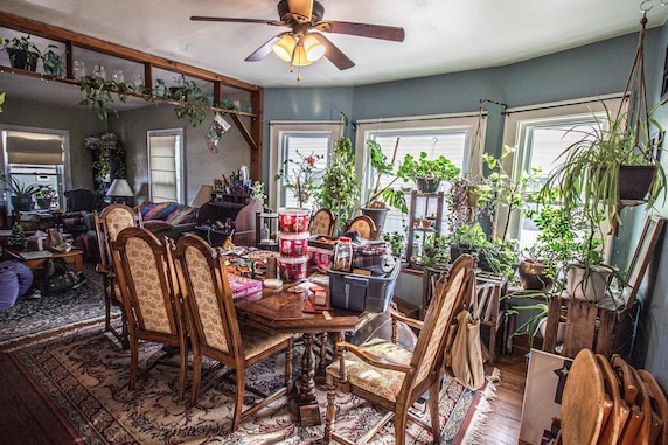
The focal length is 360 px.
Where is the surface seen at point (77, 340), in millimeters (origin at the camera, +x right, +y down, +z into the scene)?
(-2115, 974, 2876)

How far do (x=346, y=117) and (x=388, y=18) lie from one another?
1918 millimetres

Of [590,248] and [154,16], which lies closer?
[590,248]

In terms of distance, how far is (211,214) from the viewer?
16.1 ft

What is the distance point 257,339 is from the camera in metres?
2.08

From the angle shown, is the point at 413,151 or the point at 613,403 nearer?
the point at 613,403

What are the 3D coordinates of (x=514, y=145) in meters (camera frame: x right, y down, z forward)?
(1.66, -0.71, 3.39)

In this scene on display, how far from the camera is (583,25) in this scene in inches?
102

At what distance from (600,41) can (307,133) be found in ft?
10.1

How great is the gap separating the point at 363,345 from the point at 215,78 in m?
3.78

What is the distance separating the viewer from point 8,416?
1953 millimetres

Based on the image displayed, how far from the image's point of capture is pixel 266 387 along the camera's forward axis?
238cm

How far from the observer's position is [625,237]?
2.63 m

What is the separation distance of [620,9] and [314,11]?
1.93 metres

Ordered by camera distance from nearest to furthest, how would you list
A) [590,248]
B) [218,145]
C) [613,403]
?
[613,403], [590,248], [218,145]

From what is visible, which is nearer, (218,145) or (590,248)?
(590,248)

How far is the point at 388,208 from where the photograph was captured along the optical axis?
4.03m

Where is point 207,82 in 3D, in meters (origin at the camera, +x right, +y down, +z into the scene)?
(-1.75, -1.93, 4.95)

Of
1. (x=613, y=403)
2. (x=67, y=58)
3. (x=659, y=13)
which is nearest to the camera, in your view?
(x=613, y=403)

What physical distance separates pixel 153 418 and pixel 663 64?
142 inches

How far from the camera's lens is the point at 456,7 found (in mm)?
2423

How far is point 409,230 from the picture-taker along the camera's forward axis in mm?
3651

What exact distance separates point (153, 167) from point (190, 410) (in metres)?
5.65
